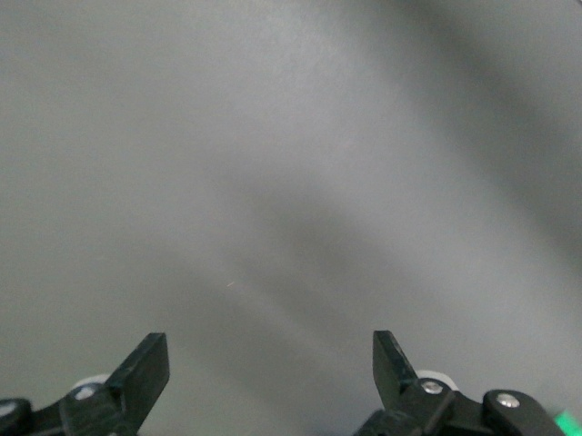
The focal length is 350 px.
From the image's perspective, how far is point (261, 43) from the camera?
445mm

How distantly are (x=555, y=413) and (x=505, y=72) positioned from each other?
52.2cm

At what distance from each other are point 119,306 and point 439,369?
1.696ft

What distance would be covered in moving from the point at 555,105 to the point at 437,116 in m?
0.142

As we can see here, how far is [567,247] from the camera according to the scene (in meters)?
0.481

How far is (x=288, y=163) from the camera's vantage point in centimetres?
48.2

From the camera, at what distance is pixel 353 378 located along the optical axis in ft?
1.847

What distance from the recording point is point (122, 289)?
0.555 meters

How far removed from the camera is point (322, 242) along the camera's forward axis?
1.665 ft

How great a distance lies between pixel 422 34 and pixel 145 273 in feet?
1.674

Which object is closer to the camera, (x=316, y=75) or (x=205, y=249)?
(x=316, y=75)

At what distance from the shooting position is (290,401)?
58.5cm

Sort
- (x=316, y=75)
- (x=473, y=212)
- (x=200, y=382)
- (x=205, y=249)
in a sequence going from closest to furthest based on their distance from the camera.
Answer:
(x=316, y=75)
(x=473, y=212)
(x=205, y=249)
(x=200, y=382)

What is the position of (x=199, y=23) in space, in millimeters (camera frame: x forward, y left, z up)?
(444, 120, 253)

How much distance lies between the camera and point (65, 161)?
0.506 metres

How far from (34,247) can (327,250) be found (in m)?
0.458

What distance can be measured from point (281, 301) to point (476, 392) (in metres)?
0.342

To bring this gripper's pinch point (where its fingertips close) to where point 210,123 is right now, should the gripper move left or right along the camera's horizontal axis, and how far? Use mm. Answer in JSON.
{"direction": "left", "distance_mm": 102}

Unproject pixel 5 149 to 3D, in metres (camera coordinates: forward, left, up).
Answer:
(0.509, 0.419, 0.106)

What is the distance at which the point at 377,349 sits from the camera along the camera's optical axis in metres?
0.143

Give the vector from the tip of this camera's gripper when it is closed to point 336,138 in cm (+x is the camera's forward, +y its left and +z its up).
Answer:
(30.4, -6.8, 17.3)

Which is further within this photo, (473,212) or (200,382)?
(200,382)

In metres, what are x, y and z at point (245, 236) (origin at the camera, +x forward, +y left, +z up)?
(0.514, 0.070, -0.021)

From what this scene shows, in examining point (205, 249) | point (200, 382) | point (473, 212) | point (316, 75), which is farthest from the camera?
point (200, 382)

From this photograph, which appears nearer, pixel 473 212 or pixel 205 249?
pixel 473 212

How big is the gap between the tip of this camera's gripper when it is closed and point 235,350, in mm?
436

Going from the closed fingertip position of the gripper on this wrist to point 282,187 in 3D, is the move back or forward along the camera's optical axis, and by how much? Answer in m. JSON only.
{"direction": "forward", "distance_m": 0.327}
